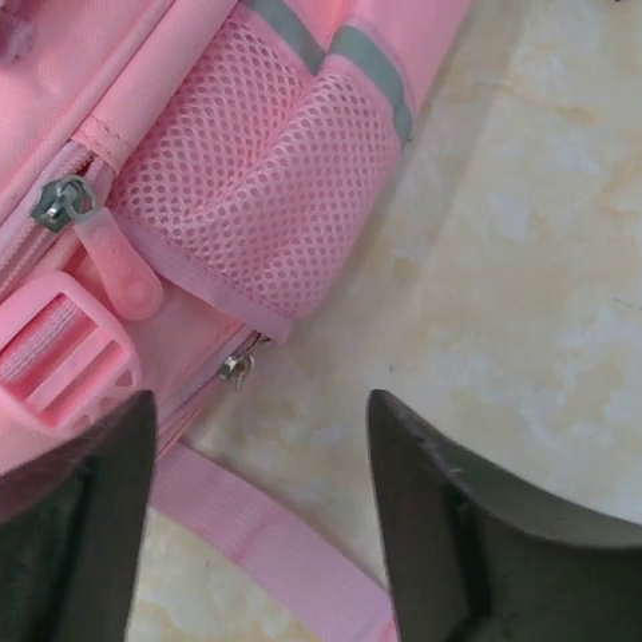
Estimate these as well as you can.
From the end effector fingertips to the loose strap at (273, 535) it is 8cm.
Relative to the gripper, the buckle at (52, 356) is on the left.
